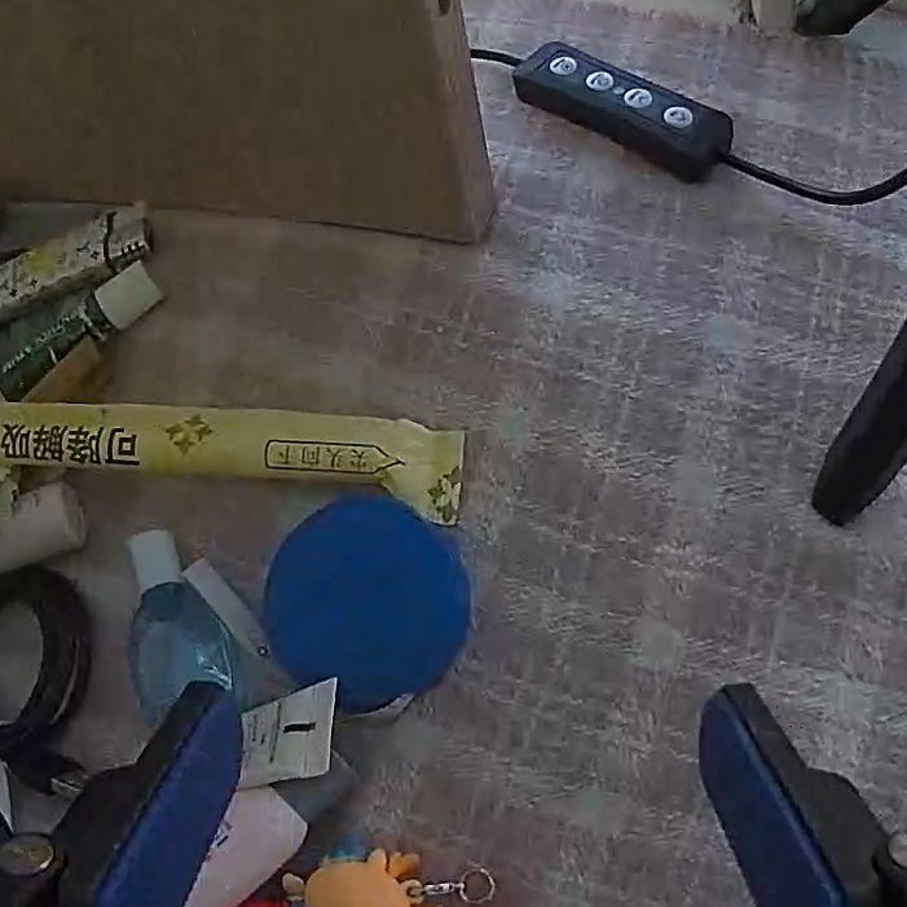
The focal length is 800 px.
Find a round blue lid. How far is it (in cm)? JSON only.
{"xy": [369, 599], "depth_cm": 18.1}
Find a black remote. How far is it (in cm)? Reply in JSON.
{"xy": [663, 126], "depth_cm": 20.1}
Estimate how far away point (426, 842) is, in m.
0.175
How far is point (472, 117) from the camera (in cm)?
18.8
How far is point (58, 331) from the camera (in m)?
0.225
